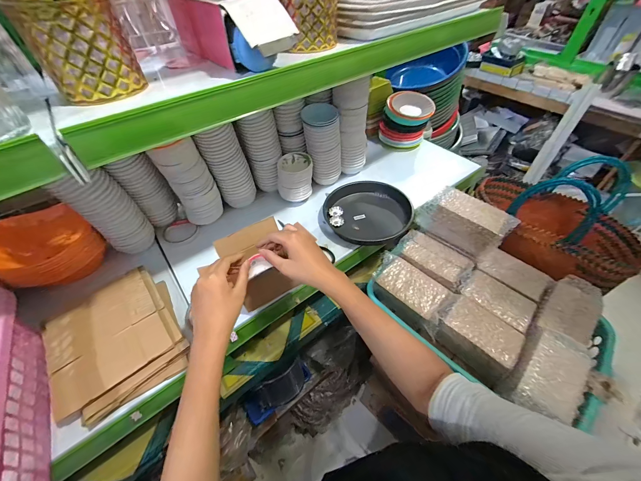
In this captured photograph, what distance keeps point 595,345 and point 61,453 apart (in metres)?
0.975

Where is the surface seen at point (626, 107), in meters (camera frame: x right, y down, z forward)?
(1.642, -0.713, 1.455)

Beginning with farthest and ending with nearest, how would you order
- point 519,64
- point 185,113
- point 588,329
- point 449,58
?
point 519,64 > point 449,58 > point 588,329 > point 185,113

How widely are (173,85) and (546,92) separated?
223.9cm

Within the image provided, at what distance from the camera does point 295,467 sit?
124.6 cm

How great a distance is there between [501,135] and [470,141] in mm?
223

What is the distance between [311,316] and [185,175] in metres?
0.435

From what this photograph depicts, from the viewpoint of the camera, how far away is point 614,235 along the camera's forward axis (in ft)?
2.282

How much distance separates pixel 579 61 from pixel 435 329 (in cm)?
217.2

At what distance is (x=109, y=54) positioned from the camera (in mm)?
313

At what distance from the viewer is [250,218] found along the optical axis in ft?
2.468

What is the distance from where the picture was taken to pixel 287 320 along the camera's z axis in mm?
641

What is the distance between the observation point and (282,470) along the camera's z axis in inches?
47.27

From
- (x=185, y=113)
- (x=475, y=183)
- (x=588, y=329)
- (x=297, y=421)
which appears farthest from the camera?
(x=297, y=421)

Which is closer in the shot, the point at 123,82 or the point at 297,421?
the point at 123,82

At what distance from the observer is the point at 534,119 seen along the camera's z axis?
6.069ft

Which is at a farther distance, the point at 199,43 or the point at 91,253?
the point at 91,253

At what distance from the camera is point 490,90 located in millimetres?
1966

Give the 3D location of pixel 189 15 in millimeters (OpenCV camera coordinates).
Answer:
(-201, -345, 416)

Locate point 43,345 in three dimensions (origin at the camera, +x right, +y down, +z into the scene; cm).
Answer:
(-48.6, 18.5, 47.5)

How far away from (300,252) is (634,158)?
2.494 metres

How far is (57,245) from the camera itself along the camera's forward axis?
23.30 inches

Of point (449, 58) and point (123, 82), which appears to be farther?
point (449, 58)
